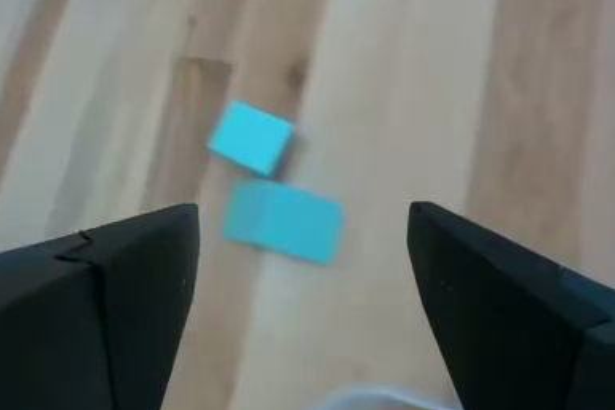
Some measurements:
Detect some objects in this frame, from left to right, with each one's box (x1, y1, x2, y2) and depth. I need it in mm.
1. turquoise cube: [209, 101, 294, 177], 260 mm
2. turquoise cube: [225, 180, 343, 265], 255 mm

